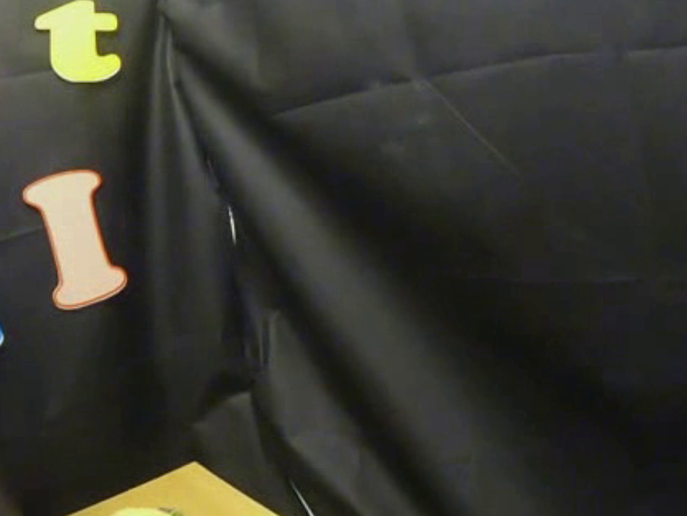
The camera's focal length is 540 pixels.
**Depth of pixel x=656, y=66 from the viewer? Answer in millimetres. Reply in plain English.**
The distance between the lens and pixel x=656, y=66 is 511 millimetres.

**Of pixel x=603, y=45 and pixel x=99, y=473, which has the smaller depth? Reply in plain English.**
Between pixel x=603, y=45 and pixel x=99, y=473, the one that comes first in depth is pixel x=603, y=45.

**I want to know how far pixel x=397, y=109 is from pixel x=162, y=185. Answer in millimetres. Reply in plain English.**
Pixel x=397, y=109 and pixel x=162, y=185 sit about 550 millimetres from each other.

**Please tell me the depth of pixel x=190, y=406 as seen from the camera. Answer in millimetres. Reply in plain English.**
From the lens, pixel x=190, y=406 is about 996 millimetres away.

